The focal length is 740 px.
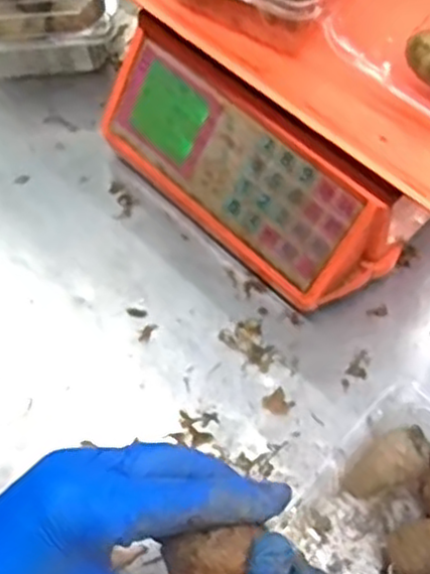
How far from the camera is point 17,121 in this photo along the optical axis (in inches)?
22.89

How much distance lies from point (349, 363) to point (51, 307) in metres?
0.21

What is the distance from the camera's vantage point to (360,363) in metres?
0.49

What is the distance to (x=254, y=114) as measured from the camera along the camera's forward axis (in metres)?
0.47

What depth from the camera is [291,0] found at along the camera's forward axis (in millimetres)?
397

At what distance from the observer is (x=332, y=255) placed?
0.46 metres

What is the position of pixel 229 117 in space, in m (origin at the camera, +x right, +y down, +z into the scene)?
(0.009, -0.107, 0.481)

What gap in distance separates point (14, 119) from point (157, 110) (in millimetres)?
136

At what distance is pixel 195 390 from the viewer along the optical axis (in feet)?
1.61

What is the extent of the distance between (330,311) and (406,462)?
0.12 metres

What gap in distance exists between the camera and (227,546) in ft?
0.91

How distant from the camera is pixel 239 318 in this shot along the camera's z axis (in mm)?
508

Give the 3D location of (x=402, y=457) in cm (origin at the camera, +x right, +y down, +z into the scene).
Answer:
(11.2, 10.2, 43.5)

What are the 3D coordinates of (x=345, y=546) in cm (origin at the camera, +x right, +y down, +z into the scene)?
(8.1, 16.1, 44.6)

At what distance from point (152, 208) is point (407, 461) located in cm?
25.1

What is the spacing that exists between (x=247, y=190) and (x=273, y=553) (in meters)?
0.27

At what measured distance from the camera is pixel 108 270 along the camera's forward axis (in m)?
0.53
